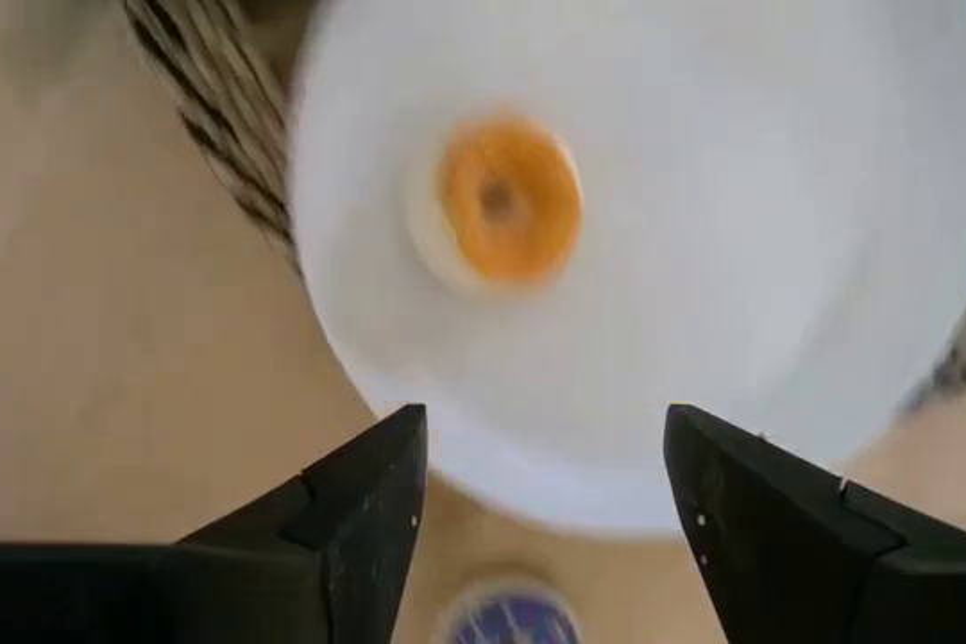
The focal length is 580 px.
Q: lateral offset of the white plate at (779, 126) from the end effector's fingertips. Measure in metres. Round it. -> 0.08 metres to the right
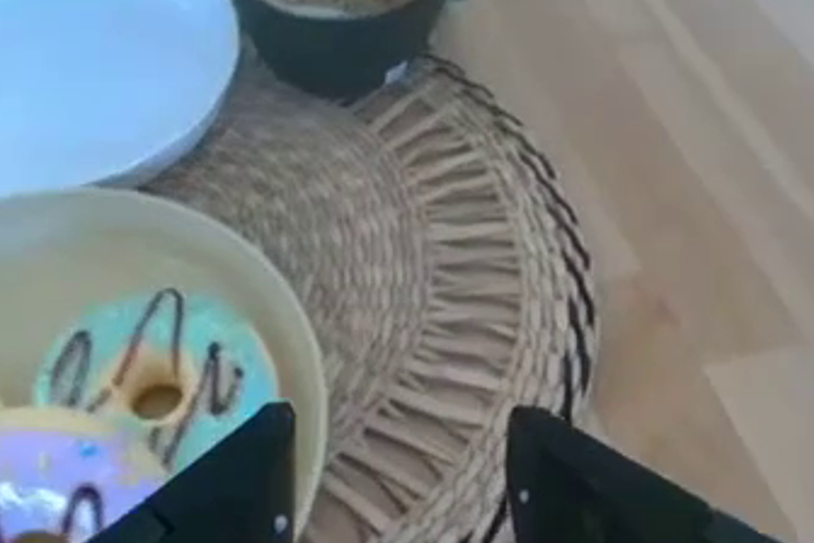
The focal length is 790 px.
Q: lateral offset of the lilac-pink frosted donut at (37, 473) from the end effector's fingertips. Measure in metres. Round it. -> 0.09 metres to the left
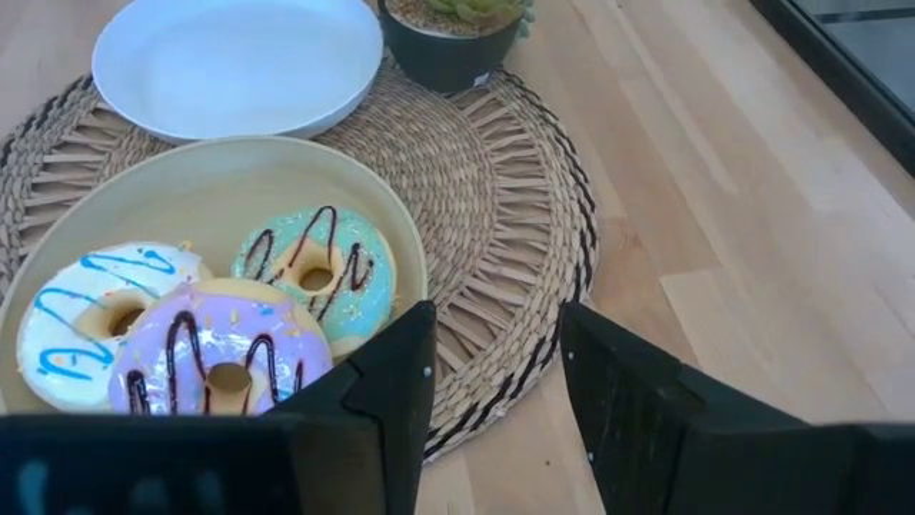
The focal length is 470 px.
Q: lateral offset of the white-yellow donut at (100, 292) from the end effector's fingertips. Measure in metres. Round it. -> 0.18 metres to the left
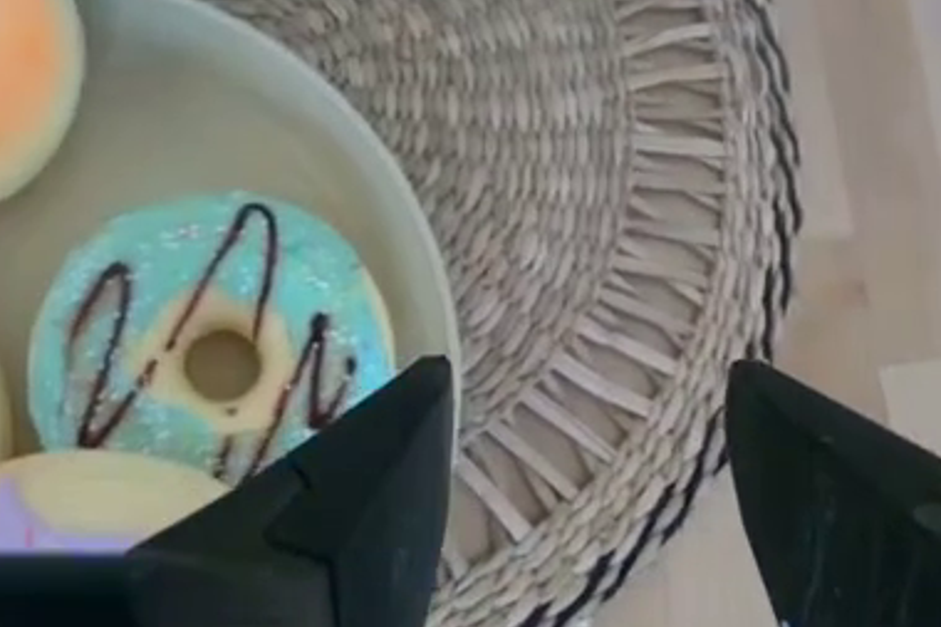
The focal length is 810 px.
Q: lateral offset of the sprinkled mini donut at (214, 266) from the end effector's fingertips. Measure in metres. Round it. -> 0.08 metres to the left
